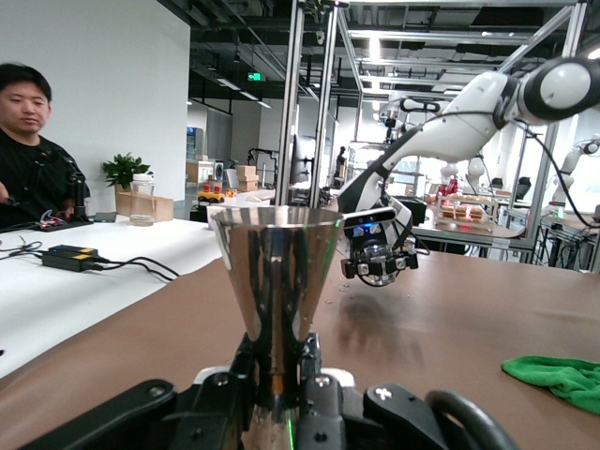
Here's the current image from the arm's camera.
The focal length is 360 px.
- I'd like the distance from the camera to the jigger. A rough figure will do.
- 11 cm
